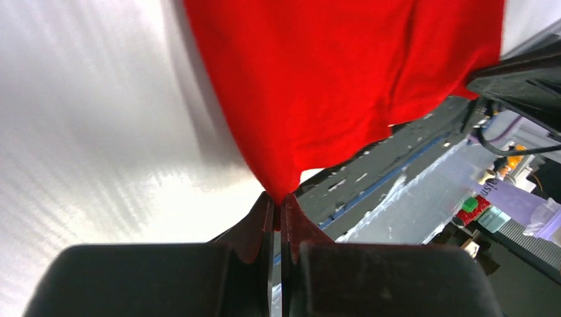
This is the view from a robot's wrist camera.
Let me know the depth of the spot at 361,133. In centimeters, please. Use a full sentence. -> Along the camera's viewing axis, the spot at 361,133 is 18.7cm out.
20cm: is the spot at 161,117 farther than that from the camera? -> nope
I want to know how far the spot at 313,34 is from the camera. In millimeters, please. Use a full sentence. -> The spot at 313,34 is at a depth of 130mm.
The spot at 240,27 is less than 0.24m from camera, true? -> yep
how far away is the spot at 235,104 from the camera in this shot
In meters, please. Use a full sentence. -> In this image, the depth of the spot at 235,104 is roughly 0.122m.
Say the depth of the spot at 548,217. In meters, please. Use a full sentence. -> The spot at 548,217 appears at a camera distance of 0.602m.
